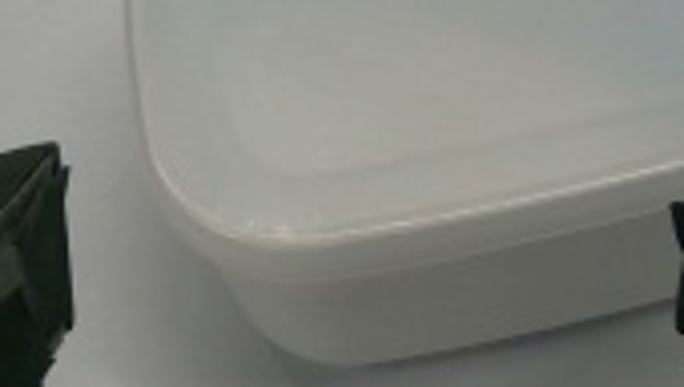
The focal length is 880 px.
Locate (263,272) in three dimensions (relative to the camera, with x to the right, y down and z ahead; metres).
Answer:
(-0.012, 0.012, 0.134)

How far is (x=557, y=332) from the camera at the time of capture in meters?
0.18

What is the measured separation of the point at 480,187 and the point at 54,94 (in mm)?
149

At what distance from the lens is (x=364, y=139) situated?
13.6 cm

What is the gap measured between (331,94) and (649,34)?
51 millimetres

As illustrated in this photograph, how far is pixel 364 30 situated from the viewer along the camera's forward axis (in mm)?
147

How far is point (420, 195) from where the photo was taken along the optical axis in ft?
0.42

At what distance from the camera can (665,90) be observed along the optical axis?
0.13 m

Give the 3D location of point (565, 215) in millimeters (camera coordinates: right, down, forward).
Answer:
(32, 3, 129)

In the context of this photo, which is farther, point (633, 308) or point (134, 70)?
point (633, 308)

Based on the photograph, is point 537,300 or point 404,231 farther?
point 537,300

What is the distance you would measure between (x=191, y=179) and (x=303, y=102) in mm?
22

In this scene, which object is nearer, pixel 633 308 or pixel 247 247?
pixel 247 247

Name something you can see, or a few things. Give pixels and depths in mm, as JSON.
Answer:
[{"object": "white container", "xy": [496, 46], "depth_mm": 142}]

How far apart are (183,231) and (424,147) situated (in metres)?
0.04

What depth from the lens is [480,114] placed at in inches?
5.34

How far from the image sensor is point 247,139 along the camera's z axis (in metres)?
0.14

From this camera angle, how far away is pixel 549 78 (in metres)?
0.14
